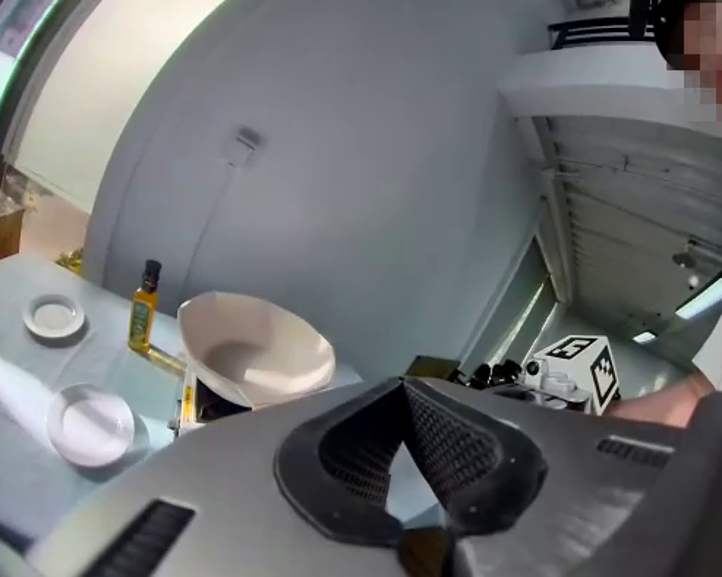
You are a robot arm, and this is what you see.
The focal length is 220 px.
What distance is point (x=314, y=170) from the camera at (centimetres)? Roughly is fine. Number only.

73

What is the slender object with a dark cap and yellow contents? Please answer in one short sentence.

It is a bottle, apparently of oil.

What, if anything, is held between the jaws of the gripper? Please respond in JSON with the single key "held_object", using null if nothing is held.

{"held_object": null}

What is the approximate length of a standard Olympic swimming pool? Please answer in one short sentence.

A standard Olympic swimming pool is 50 metres long.

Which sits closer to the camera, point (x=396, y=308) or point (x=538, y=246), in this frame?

point (x=396, y=308)

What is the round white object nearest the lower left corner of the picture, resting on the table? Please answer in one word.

Plate

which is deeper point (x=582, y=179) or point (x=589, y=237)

point (x=589, y=237)

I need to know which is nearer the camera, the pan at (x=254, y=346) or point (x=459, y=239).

pan at (x=254, y=346)

